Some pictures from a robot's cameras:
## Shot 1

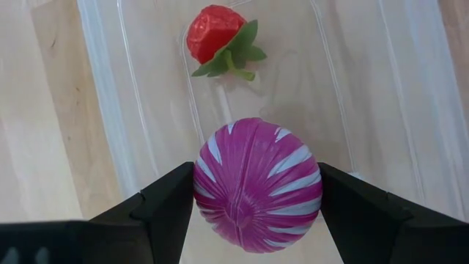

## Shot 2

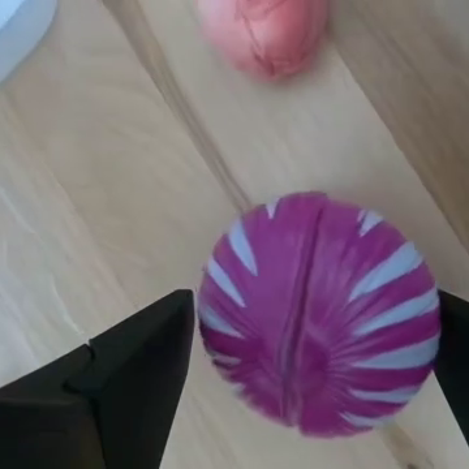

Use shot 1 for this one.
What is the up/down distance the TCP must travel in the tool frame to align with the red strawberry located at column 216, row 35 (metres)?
0.061 meters up
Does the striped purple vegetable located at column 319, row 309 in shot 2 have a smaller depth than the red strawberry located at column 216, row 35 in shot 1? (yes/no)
yes
